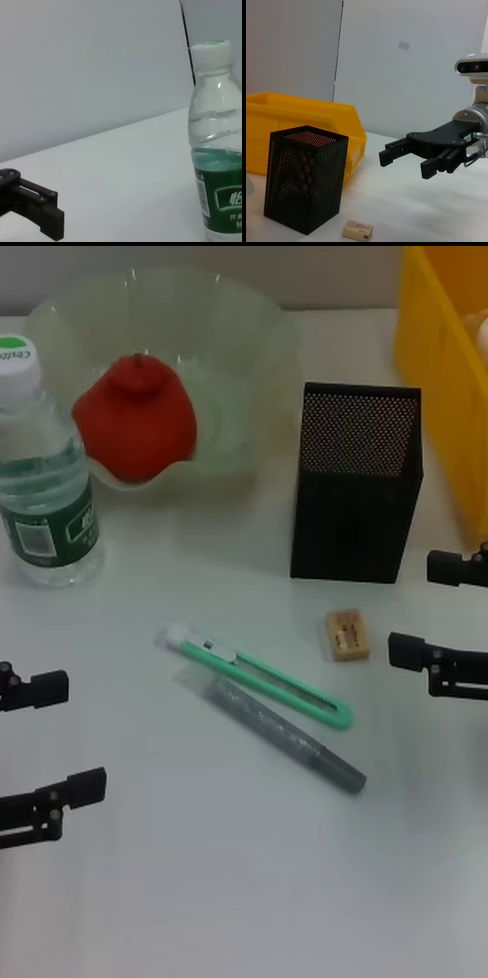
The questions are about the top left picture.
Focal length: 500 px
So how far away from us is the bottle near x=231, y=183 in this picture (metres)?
The depth is 0.381 m.

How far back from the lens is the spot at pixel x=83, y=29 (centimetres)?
Roughly 85.4 cm from the viewpoint.

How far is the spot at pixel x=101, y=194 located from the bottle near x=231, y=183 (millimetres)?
Around 255 mm, point to point.

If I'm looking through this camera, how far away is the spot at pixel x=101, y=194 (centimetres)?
Looks like 60.9 cm.

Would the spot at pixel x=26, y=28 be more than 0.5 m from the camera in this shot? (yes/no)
yes

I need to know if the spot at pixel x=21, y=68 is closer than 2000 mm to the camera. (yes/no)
yes

